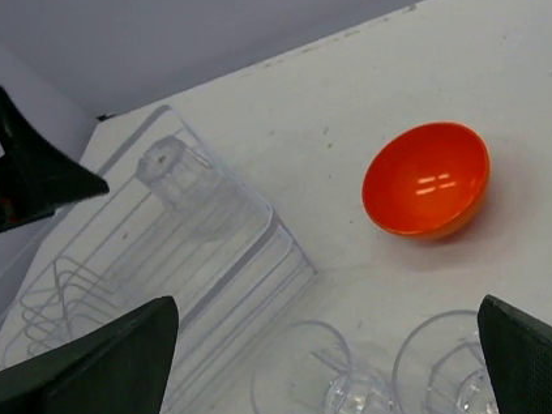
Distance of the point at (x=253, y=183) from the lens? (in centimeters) about 64.5 centimeters
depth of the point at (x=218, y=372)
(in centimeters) about 51.6 centimeters
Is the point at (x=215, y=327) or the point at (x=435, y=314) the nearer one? the point at (x=435, y=314)
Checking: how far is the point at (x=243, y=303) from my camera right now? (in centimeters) about 54.8 centimeters
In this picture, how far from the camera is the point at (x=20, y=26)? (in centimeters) about 90.8 centimeters
